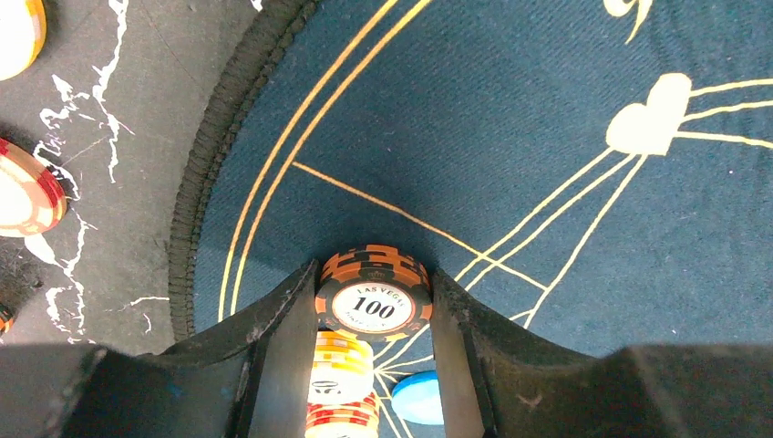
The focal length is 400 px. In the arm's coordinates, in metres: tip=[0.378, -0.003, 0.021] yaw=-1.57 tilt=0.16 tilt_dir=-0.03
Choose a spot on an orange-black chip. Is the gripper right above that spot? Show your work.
Orange-black chip: at (373, 306)
Spot straight below the gripper: (373, 269)
Offset right in the picture ~ 0.000 m
Offset up in the picture ~ 0.003 m
Picture right, in the arm's axes = (cos(yaw), sin(yaw)) = (cos(-1.57), sin(-1.57)) = (0.001, -1.000)
Picture up, in the arm's axes = (-sin(yaw), cos(yaw)) = (1.000, 0.001)
Move = offset right * picture right + offset up * picture up = 0.000 * (0.001, -1.000) + 0.003 * (1.000, 0.001) = (0.003, 0.000) m
Goal = tip + move = (0.378, -0.003) + (0.003, 0.000) = (0.381, -0.003) m
Distance to move = sqrt(0.003**2 + 0.000**2) = 0.003 m
Lined up (within 0.02 m)? 0.003 < 0.02, so yes
